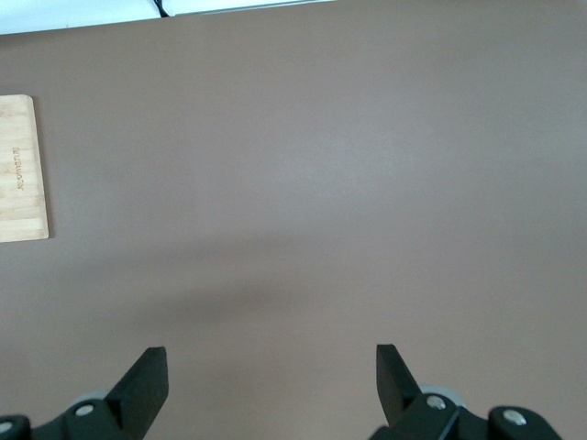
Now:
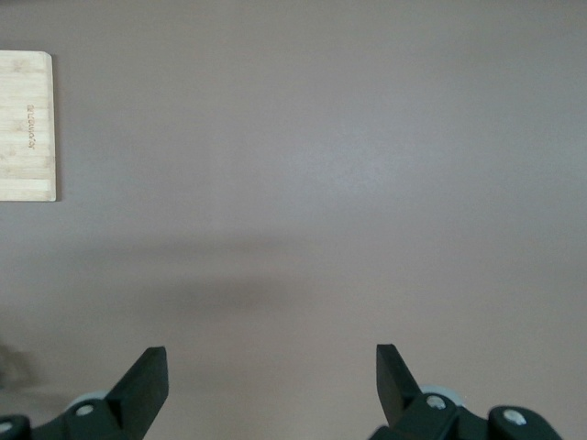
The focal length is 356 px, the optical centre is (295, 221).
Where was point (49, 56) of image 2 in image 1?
[30, 98]
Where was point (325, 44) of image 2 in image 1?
[297, 62]
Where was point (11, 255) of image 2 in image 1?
[9, 295]
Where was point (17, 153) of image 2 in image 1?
[7, 195]
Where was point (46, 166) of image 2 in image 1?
[36, 205]
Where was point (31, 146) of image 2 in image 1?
[20, 187]
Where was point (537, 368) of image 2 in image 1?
[535, 358]
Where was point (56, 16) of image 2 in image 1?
[33, 58]
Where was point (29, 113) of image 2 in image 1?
[15, 155]
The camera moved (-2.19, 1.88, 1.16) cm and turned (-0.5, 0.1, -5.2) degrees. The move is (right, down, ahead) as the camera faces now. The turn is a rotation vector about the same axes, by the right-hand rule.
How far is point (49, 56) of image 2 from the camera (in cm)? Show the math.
In image 1: (30, 98)
Lens distortion: small
With the camera's turn undone = (30, 98) rotated by (0.5, -0.1, 5.2) degrees = (41, 71)
Shift in y = 71 - 56 = 15 px
Pixels from centre = 71 - 221 = -150 px
Depth = (focal length * move down - pixels from centre * move ahead) / shift = (356 * 1.88 - (-150) * 1.16) / 15 = (669.28 - (-174)) / 15 = 843.28 / 15 = 56.2 cm
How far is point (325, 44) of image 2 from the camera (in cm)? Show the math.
In image 1: (297, 62)
Lens distortion: small
With the camera's turn undone = (297, 62) rotated by (0.5, -0.1, 5.2) degrees = (311, 59)
Shift in y = 59 - 44 = 15 px
Pixels from centre = 59 - 221 = -162 px
Depth = (focal length * move down - pixels from centre * move ahead) / shift = (356 * 1.88 - (-162) * 1.16) / 15 = (669.28 - (-187.92)) / 15 = 857.2 / 15 = 57.1 cm
